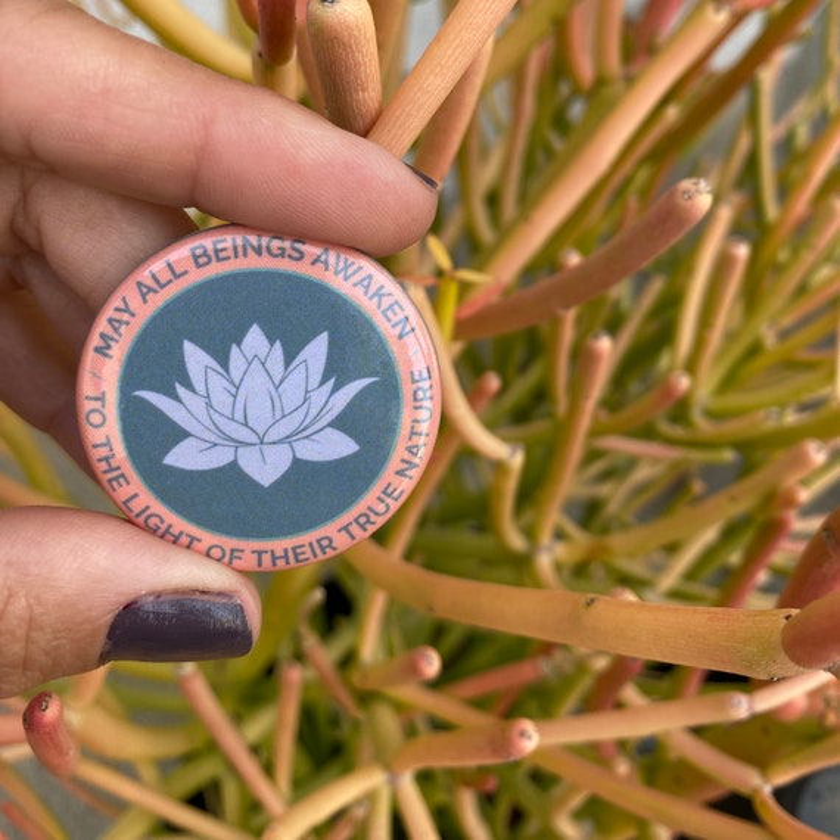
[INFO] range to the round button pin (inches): 5.8
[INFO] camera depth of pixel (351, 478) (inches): 5.9
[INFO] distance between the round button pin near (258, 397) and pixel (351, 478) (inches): 0.5
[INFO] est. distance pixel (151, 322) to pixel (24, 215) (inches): 1.2
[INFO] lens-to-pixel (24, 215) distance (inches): 6.5
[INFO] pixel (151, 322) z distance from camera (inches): 5.8
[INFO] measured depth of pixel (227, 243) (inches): 5.8
